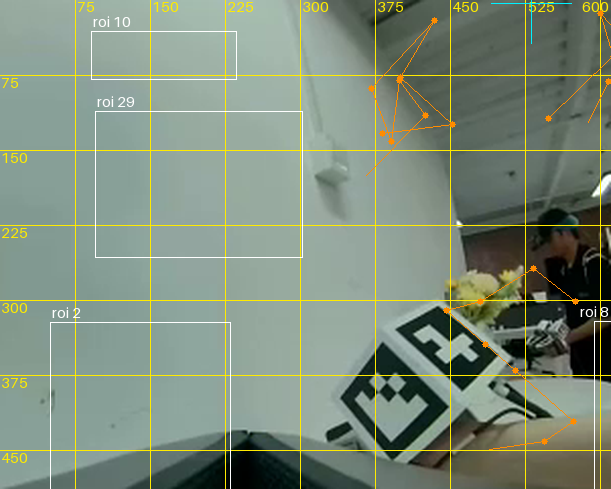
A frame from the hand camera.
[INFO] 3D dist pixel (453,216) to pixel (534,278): 3.77 meters.
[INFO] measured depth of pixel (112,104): 0.30 meters.
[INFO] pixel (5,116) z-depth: 0.20 meters.
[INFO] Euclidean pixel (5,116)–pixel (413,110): 1.99 meters.
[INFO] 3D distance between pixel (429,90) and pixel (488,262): 3.73 meters.
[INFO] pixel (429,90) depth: 2.28 meters.
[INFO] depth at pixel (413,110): 1.82 meters.
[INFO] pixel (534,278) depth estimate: 4.64 meters.
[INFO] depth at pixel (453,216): 2.17 meters.
